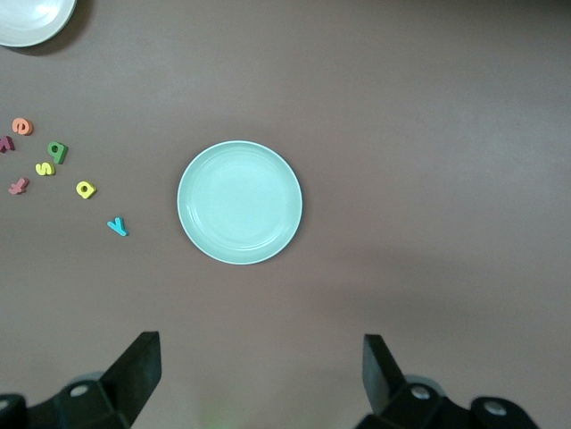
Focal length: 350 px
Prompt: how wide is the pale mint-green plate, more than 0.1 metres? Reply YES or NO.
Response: YES

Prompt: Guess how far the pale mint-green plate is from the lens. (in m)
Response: Approx. 0.568 metres

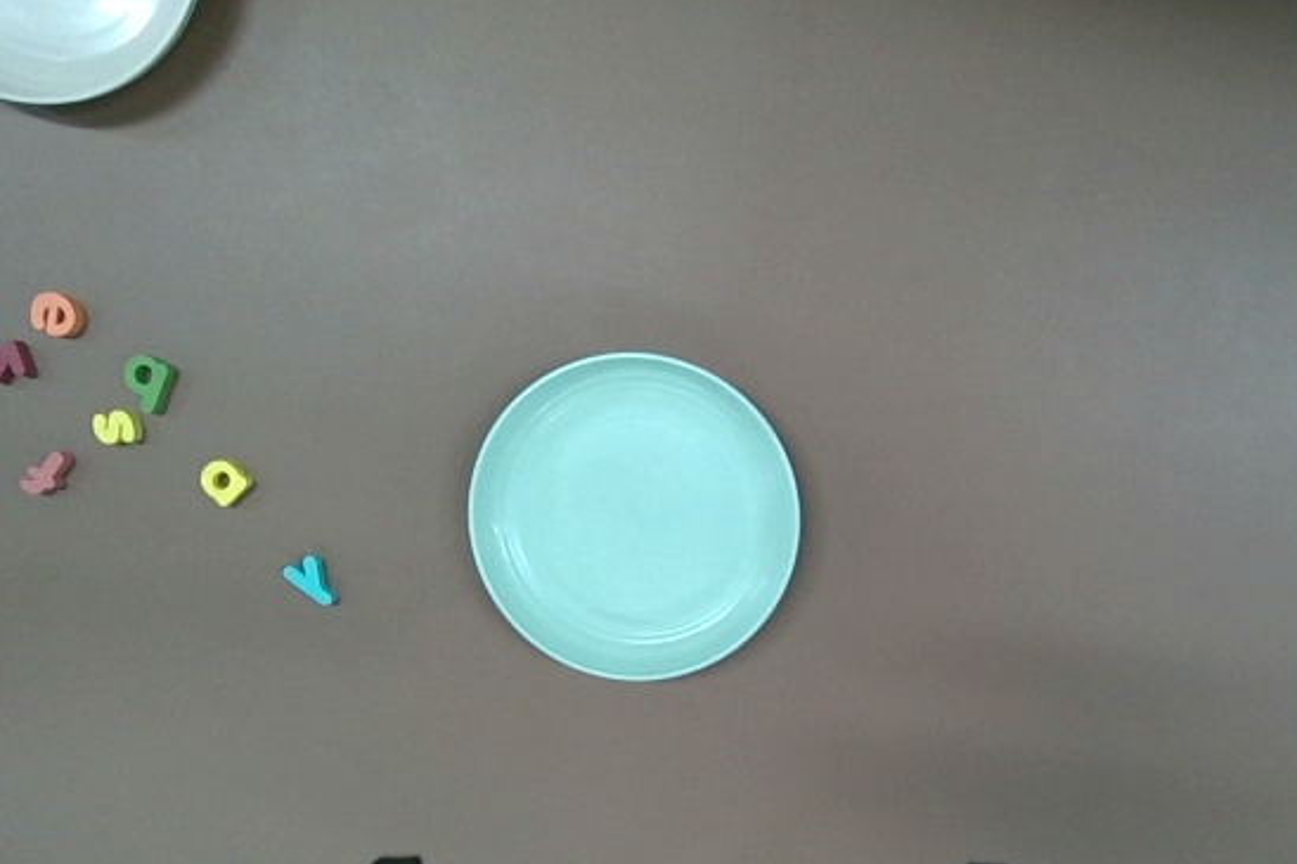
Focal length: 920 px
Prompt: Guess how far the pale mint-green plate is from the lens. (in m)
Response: Approx. 0.567 metres

